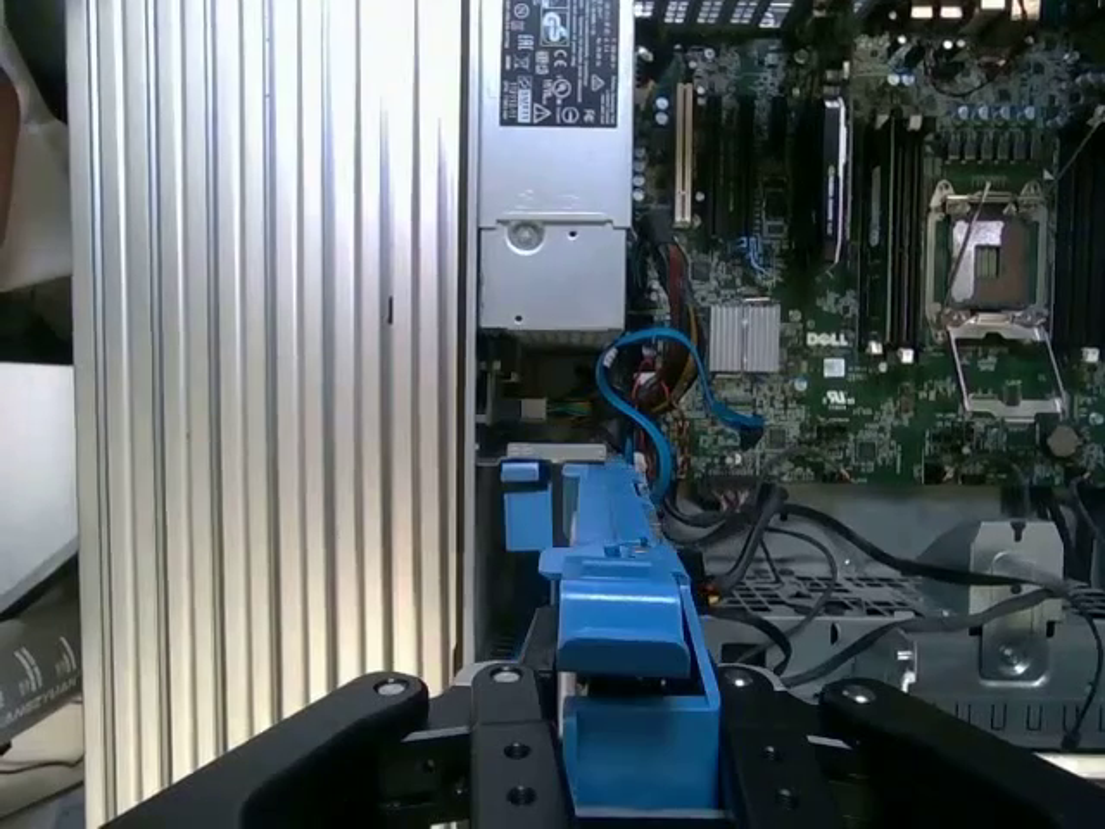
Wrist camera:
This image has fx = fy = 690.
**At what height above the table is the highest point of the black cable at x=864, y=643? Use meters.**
About 0.130 m.

